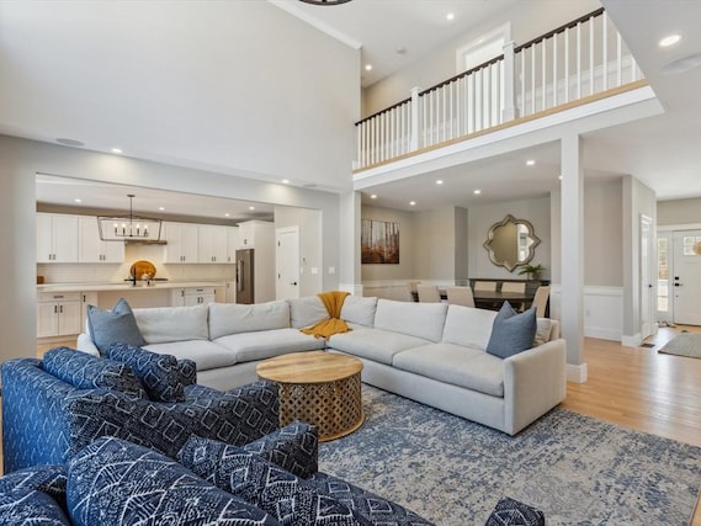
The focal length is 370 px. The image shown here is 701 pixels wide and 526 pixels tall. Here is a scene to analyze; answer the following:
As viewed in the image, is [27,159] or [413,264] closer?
[27,159]

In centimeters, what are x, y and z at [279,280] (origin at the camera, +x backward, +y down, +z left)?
(-767, 35, 145)

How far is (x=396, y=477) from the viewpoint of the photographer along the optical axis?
219 cm

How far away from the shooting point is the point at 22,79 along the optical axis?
375cm

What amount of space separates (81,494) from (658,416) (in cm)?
392

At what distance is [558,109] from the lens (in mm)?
3895

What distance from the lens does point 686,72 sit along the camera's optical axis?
2.54 m

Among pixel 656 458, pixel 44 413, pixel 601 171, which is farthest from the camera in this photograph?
pixel 601 171

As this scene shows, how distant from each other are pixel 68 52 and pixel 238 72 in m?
1.87

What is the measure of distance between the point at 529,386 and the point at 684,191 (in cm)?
654

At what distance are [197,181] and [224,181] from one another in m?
0.39

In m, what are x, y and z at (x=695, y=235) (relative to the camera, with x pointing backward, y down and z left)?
(-7.12, -0.54, -6.88)

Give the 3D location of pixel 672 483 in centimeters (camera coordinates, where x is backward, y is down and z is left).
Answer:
(-208, 128, -187)

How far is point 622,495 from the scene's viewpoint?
198 centimetres

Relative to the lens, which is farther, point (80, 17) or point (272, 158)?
point (272, 158)

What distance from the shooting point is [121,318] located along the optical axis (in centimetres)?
334

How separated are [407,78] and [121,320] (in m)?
6.89

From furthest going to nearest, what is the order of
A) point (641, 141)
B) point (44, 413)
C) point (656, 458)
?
point (641, 141), point (656, 458), point (44, 413)

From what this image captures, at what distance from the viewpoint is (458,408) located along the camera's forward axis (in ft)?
9.72

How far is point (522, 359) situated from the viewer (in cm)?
272

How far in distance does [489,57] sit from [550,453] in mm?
6631

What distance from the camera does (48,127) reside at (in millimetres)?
3879

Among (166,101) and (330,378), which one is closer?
(330,378)
